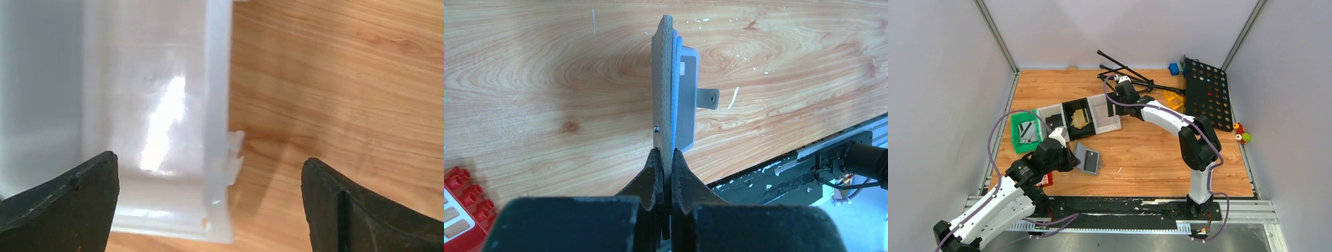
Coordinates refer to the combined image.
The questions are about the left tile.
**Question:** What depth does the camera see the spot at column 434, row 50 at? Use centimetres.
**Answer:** 20.9

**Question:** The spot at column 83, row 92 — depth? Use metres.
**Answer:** 0.238

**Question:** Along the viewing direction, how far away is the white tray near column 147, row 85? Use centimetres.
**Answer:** 23.6

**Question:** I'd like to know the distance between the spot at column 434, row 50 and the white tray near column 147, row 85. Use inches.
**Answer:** 6.9

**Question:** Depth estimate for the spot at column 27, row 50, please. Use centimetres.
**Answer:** 18.7

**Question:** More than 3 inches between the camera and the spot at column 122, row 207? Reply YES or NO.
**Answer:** YES

